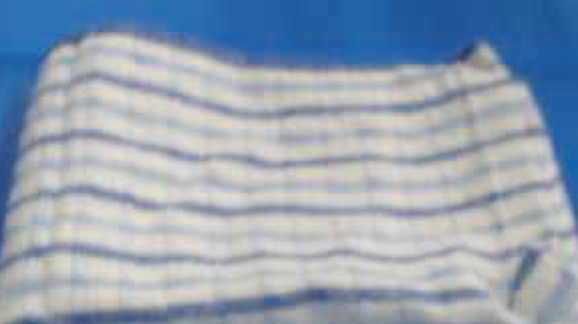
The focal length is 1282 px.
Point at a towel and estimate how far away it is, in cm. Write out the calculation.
Position in the image: (292, 206)
Edge pixels: (7, 202), (567, 195)
Apparent size = sqrt((567 - 7)^2 + (202 - 195)^2) = 560 px
True size ≈ 18.5 cm
Depth = focal length * true size / apparent size = 1282 * 18.5 / 560 = 42.4 cm
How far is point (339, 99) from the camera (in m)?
0.47
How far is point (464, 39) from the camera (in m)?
0.52
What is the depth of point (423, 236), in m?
0.43
